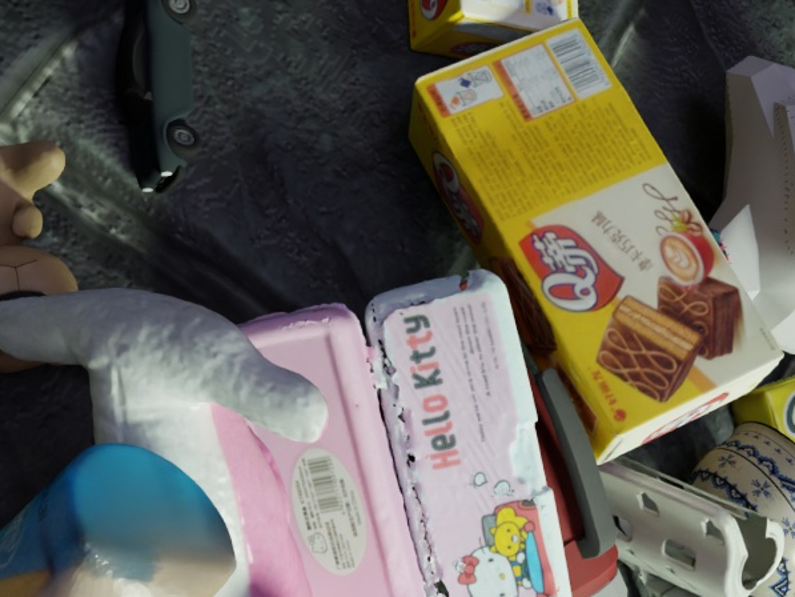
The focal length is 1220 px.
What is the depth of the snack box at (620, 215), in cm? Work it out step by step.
Edges: (483, 51), (697, 418)
Real size ~ 23.7 cm
Apparent size = sqrt((697 - 483)**2 + (418 - 51)**2) = 425 px
Distance from the camera = focal length * real size / apparent size = 1220 * 23.7 / 425 = 68.0 cm
